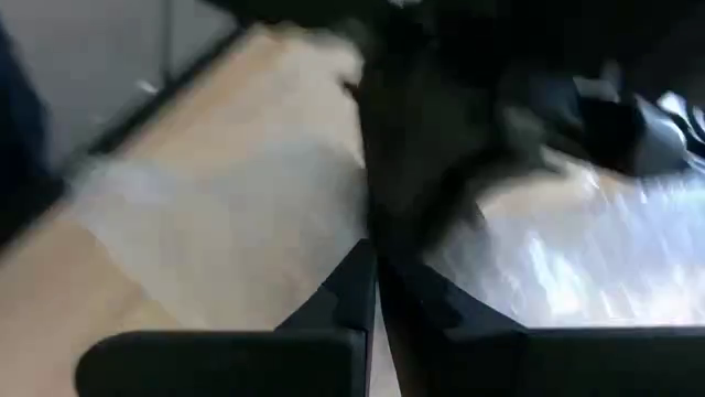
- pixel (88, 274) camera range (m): 0.161
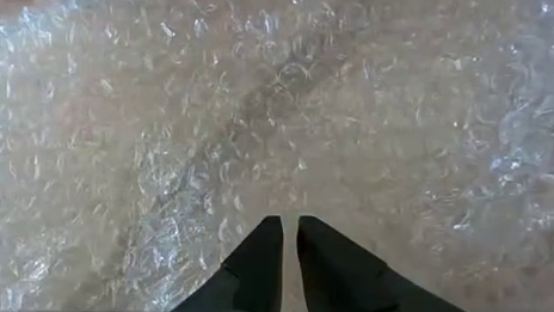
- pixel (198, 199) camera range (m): 0.125
